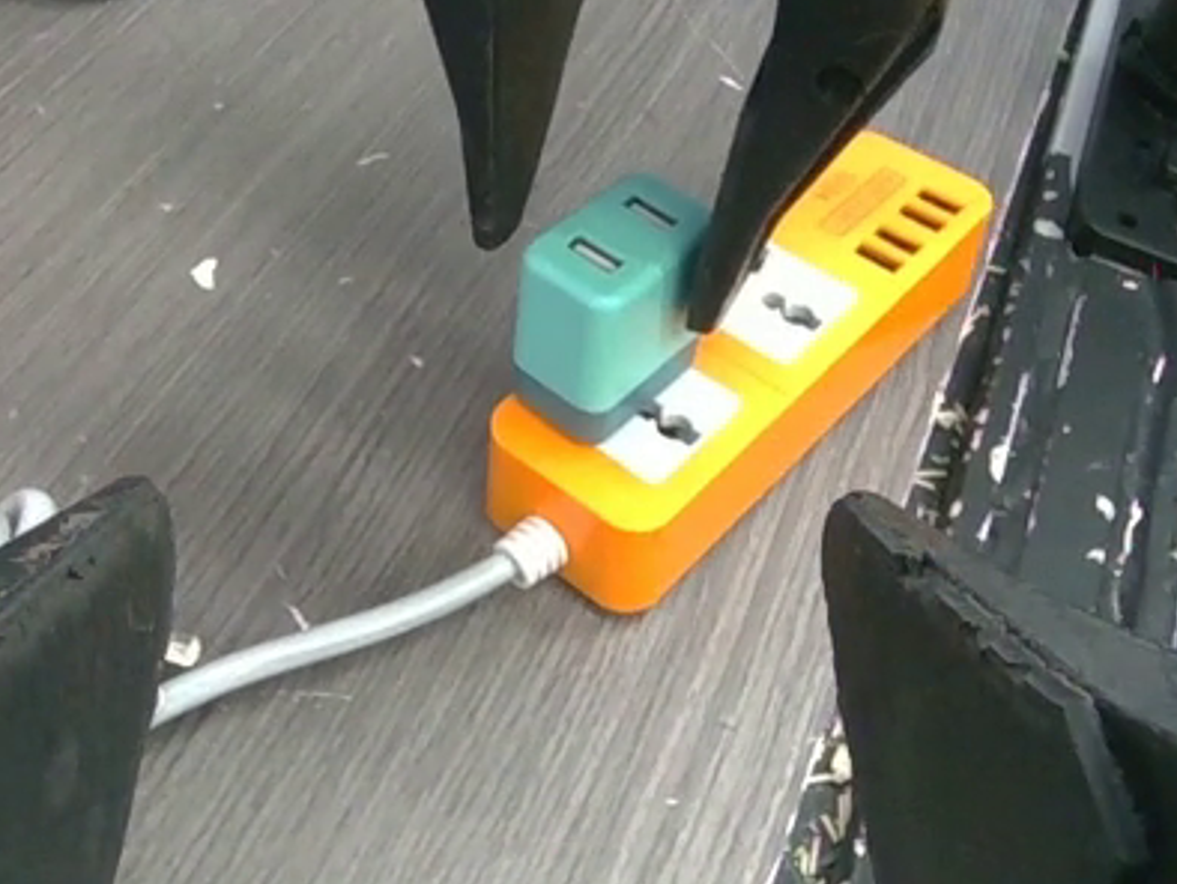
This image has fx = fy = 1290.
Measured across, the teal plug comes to 1.4 inches.
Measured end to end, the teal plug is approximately 2.1 inches.
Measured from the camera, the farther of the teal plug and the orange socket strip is the orange socket strip.
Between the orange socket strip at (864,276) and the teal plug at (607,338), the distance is 3.7 inches.
